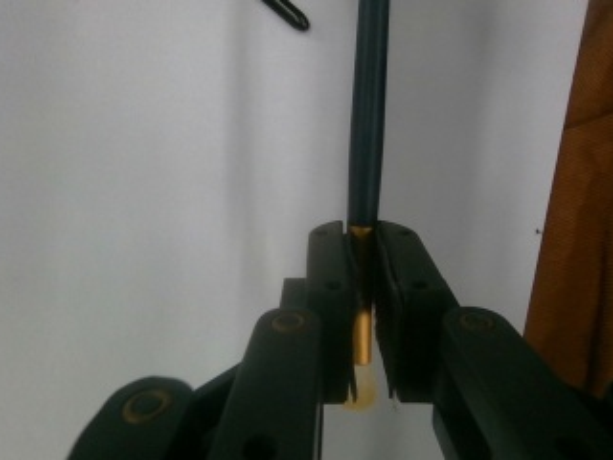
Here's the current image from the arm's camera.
**Question:** Could you estimate how far the spot at (433,374) is from the camera?
**Answer:** 7.7 cm

**Question:** The spot at (445,154) is how far from the camera?
**Answer:** 15.3 cm

**Question:** What is the depth value of the spot at (407,215)?
**Answer:** 15.3 cm

